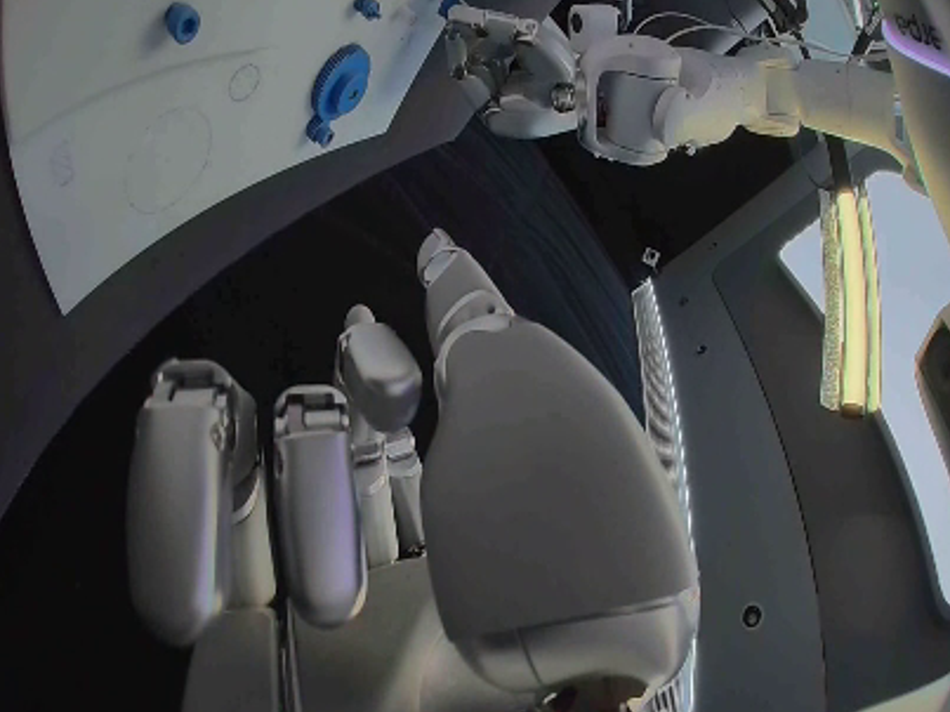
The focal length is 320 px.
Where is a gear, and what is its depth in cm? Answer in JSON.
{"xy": [340, 83], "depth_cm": 21.4}
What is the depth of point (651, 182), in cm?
203.9
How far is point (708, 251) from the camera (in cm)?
197.3
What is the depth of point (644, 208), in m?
2.126
